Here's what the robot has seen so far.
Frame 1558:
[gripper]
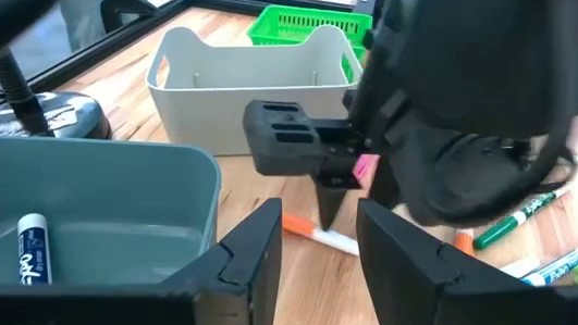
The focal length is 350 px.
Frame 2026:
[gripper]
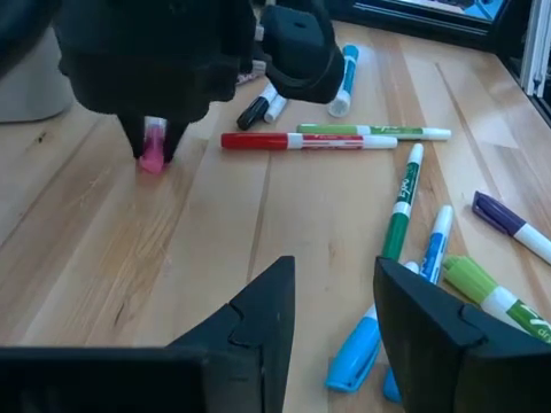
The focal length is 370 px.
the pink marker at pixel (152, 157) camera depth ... 23.6 centimeters
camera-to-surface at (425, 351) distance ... 7.1 centimeters
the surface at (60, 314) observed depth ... 17.0 centimeters
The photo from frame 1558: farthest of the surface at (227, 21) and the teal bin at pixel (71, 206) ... the surface at (227, 21)
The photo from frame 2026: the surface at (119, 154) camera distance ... 24.9 centimeters
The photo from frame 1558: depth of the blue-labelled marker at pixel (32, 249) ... 24.3 centimeters
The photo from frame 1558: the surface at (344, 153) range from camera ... 21.6 centimeters
